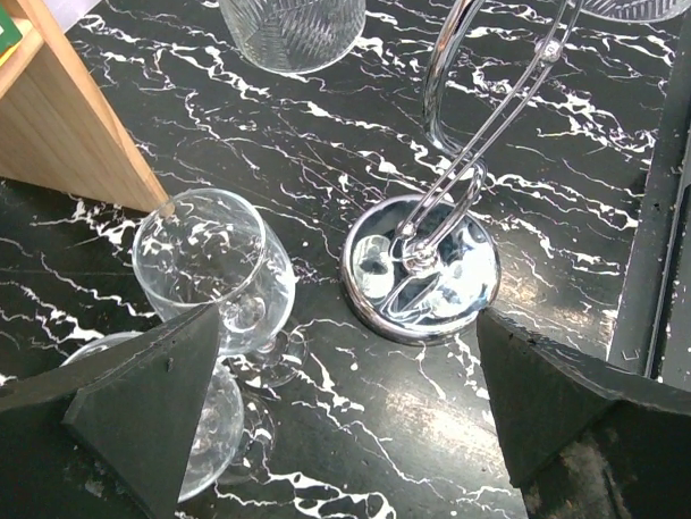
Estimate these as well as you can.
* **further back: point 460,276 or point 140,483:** Point 460,276
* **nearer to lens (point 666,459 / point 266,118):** Point 666,459
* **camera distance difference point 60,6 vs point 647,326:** 0.139 meters
